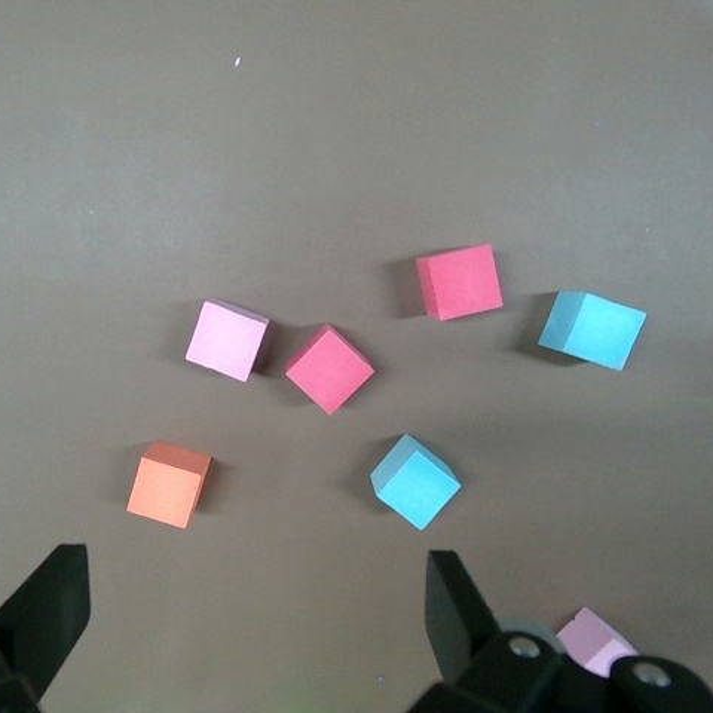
In a left-right mirrored copy of the photo, which side of the light blue cube near 413,482 is the orange cube near 173,471 on, left or right? -> right
Starting from the middle of the photo, should the arm slide right or left to avoid the pink cube near 228,333? -> right
A puck slides from the orange cube near 173,471 horizontally toward the right border of the image. Will it go over the image's central vertical line? -> yes
Poking the light blue cube near 413,482 so it drifts away from the pink cube near 228,333: left or right side, as the camera sees it? -> left
